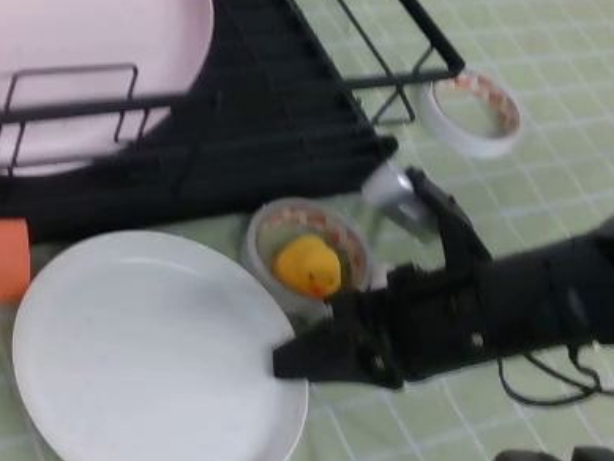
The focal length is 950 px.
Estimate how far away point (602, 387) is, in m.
0.733
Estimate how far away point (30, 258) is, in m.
0.630
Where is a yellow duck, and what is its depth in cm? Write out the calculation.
Location: (307, 266)
Edges: (292, 287), (331, 248)
Size in pixels = √((331 - 292)² + (287 - 248)²) = 55 px
Real size ≈ 4.0 cm
Distance = focal length × real size / size in pixels = 950 × 4.0 / 55 = 69.1 cm
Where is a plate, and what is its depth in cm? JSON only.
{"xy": [144, 333], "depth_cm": 63.0}
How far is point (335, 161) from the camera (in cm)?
72.9
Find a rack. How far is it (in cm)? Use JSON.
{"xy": [270, 125], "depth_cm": 73.3}
